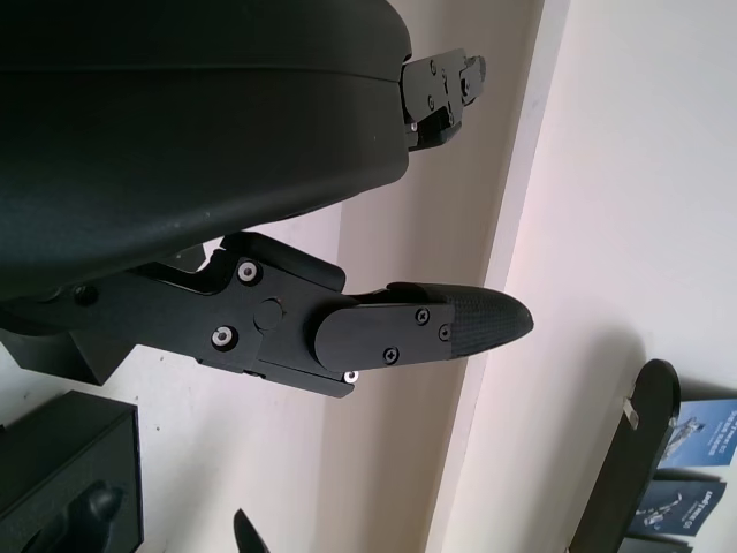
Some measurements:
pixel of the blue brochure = (691, 462)
